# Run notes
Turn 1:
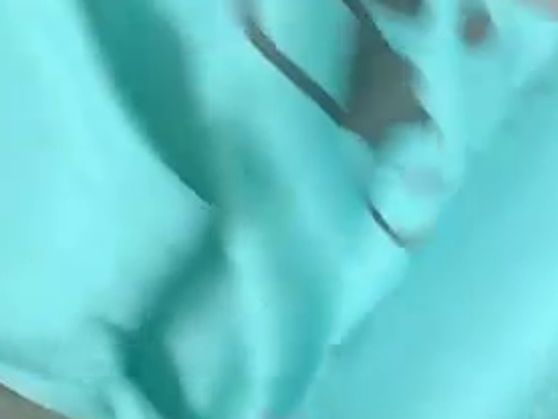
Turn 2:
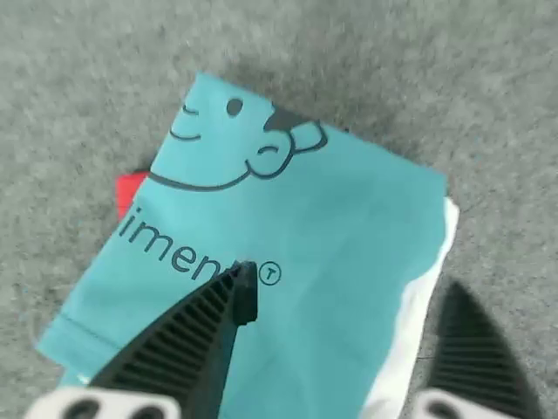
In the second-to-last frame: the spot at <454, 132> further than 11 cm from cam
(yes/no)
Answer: yes
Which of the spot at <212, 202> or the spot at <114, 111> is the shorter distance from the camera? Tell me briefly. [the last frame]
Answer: The nearer one is the spot at <212, 202>.
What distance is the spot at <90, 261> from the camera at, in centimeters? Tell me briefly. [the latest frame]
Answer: Looks like 26.5 cm.
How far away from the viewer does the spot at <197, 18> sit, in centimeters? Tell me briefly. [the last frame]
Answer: It's 29.1 cm away.
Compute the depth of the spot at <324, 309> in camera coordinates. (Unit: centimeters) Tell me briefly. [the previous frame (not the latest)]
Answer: 19.0 cm or so.
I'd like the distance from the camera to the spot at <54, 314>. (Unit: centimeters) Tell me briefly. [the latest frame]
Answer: Depth: 26.0 cm.
